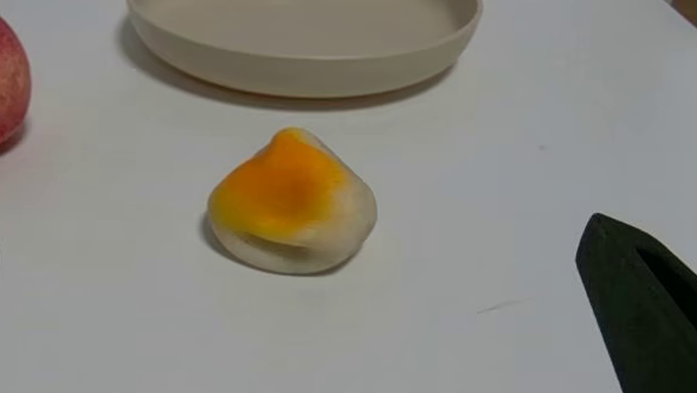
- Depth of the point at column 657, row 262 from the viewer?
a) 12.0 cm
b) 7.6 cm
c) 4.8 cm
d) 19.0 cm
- a
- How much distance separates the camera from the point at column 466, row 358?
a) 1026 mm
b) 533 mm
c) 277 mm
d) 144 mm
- c
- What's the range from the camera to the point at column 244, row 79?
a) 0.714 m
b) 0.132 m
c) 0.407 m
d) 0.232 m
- c
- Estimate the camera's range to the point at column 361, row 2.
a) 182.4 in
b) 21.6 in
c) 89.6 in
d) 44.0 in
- b
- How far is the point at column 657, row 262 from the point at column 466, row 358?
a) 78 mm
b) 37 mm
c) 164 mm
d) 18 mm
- c
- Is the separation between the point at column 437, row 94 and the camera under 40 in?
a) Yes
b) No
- a
